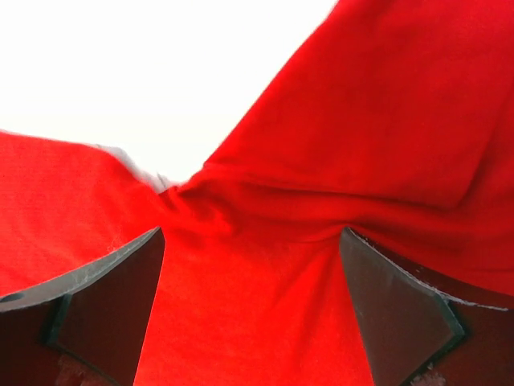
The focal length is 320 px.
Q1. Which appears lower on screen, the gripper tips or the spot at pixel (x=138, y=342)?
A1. the spot at pixel (x=138, y=342)

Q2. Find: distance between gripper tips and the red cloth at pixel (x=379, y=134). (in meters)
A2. approx 0.074 m

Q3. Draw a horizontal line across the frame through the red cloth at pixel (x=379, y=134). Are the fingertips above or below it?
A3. below

